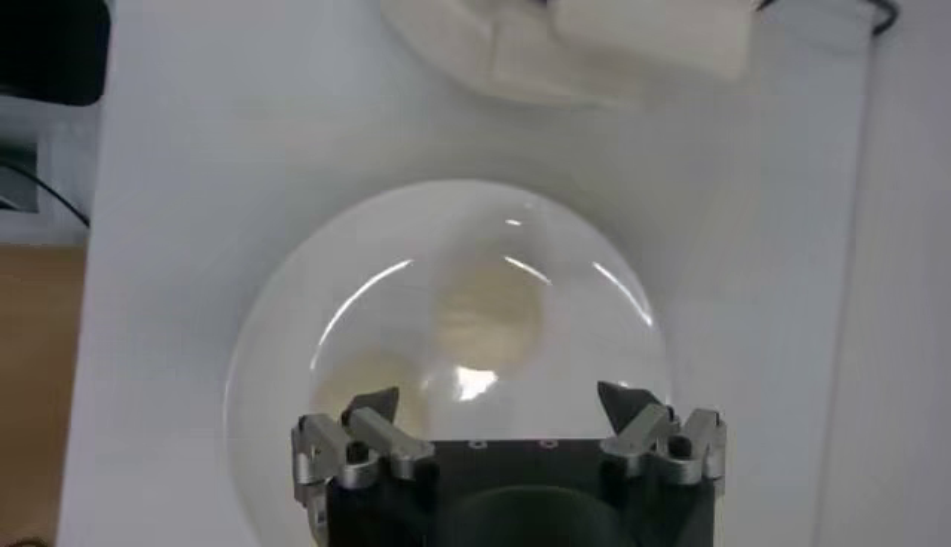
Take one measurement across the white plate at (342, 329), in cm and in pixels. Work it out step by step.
True span ~ 28.9 cm
Opposite edges: (227, 413), (625, 265)
Span in pixels = sqrt((625 - 227)**2 + (413 - 265)**2) = 425 px
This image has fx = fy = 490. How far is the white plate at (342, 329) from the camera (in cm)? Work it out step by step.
Depth = focal length * true span / span in pixels = 490 * 28.9 / 425 = 33.3 cm
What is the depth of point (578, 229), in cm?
35.3
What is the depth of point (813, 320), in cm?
43.0
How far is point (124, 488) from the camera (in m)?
0.32
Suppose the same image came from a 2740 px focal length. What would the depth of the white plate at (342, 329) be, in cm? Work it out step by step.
Depth = focal length * true span / span in pixels = 2740 * 28.9 / 425 = 186.3 cm
